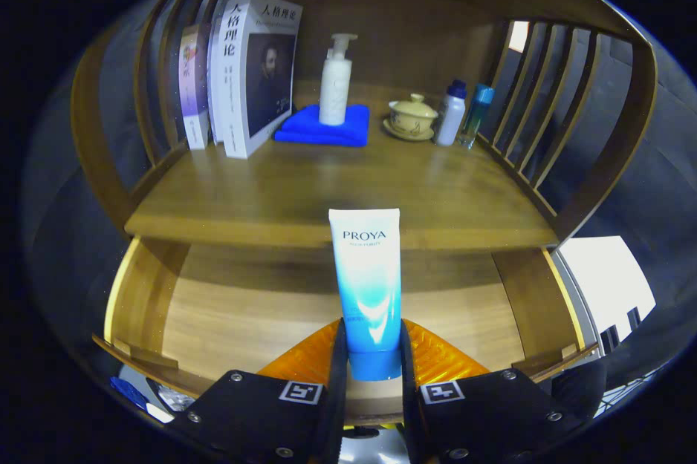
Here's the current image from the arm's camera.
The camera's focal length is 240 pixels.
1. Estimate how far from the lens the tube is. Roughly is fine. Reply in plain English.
12 cm.
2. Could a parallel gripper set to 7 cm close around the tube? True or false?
true
